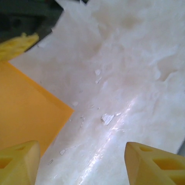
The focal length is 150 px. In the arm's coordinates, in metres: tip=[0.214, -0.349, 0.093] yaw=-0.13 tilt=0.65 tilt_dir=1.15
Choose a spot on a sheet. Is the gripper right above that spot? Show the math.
Sheet: pixel (6, 111)
Going straight down, the gripper lands at: (67, 135)
Offset right in the picture ~ -0.066 m
Offset up in the picture ~ 0.026 m
Picture right, in the arm's axes = (cos(yaw), sin(yaw)) = (cos(-0.13), sin(-0.13)) = (0.992, -0.130)
Picture up, in the arm's axes = (-sin(yaw), cos(yaw)) = (0.130, 0.992)
Move = offset right * picture right + offset up * picture up = -0.066 * (0.992, -0.130) + 0.026 * (0.130, 0.992) = (-0.062, 0.034) m
Goal = tip + move = (0.214, -0.349) + (-0.062, 0.034) = (0.152, -0.315) m
Length of the move = sqrt((-0.062)**2 + 0.034**2) = 0.071 m
Lined up (within 0.02 m)? 0.071 >= 0.02, so no
